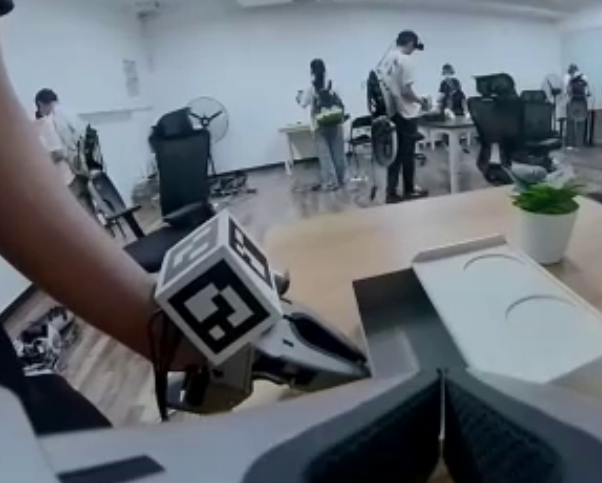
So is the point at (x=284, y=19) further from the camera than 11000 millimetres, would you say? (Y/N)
N
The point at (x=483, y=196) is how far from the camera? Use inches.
It's roughly 29.0 inches from the lens.
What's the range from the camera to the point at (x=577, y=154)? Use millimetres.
Somewhere near 3545 millimetres.
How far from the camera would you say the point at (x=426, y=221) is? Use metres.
0.673 metres.
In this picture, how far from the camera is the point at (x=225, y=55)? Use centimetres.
Close to 497.2 centimetres.
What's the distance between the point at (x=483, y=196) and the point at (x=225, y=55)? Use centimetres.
They're about 541.0 centimetres apart.
